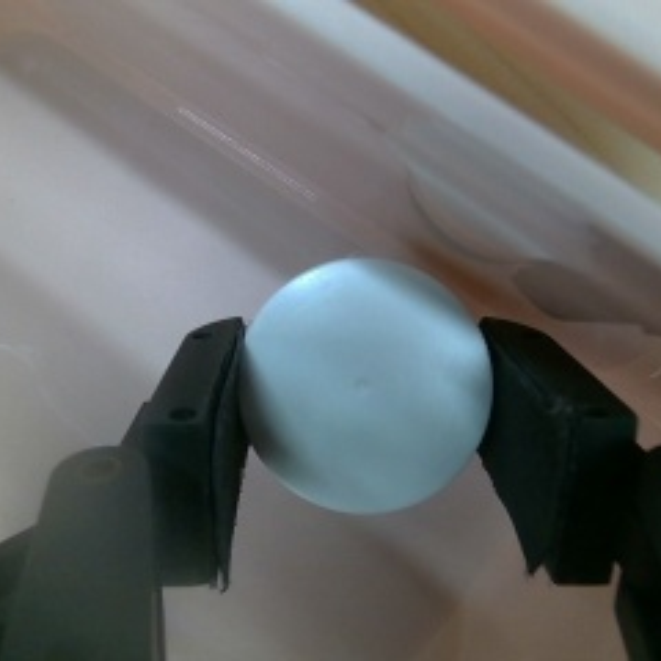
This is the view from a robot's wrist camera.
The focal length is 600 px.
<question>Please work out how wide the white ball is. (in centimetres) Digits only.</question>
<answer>3.8</answer>
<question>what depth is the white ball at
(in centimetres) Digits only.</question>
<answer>9.0</answer>
